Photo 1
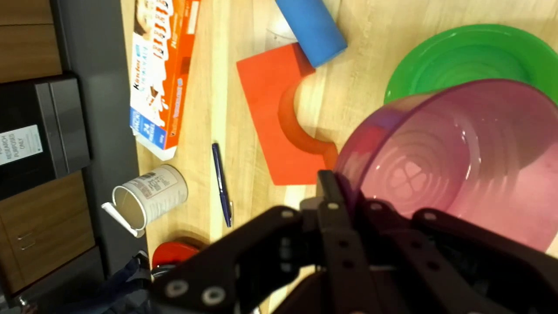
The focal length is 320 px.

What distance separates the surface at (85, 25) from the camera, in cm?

239.0 cm.

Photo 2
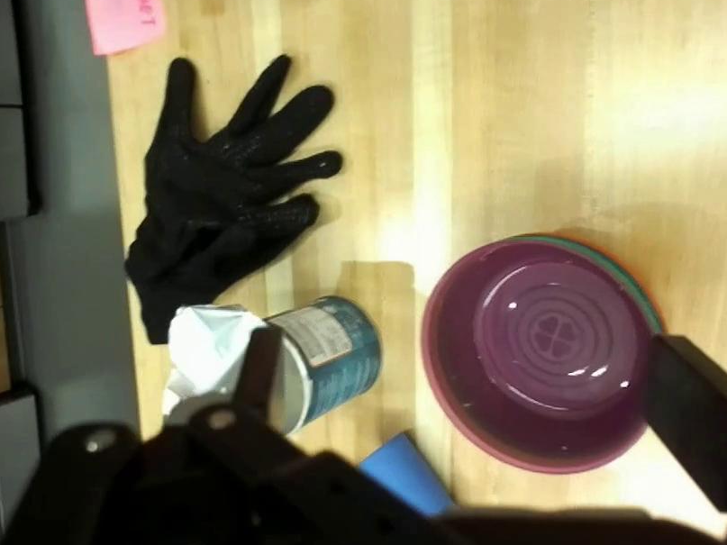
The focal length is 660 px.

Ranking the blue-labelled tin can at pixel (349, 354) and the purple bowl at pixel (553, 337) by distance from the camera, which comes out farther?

The blue-labelled tin can.

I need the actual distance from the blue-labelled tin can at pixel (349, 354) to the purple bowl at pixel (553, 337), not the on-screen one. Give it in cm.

13.0 cm.

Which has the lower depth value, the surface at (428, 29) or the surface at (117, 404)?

The surface at (428, 29).

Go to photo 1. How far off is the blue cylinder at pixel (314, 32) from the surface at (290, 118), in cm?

10.5 cm.

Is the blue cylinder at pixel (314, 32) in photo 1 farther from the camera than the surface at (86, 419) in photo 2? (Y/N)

N.

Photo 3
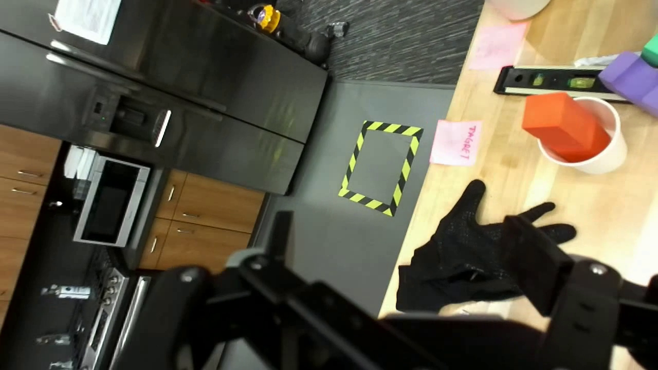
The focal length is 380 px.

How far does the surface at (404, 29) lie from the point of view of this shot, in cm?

247.4 cm.

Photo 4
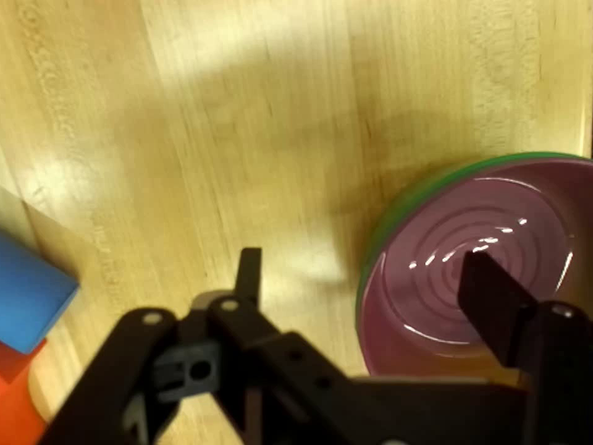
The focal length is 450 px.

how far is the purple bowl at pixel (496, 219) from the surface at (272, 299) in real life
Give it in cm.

11.4 cm.

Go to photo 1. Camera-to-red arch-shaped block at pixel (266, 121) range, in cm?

36.5 cm.

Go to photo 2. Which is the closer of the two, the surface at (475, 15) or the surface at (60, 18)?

The surface at (475, 15).

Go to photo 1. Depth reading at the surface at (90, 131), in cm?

292.9 cm.

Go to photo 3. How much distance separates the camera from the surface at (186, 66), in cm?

224.1 cm.

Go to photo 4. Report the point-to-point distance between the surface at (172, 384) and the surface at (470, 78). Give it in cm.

17.1 cm.

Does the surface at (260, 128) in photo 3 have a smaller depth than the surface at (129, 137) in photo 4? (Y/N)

N.

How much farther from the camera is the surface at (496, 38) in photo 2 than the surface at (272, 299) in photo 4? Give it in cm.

15.0 cm.

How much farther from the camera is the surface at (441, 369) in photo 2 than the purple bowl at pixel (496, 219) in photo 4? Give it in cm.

14.9 cm.

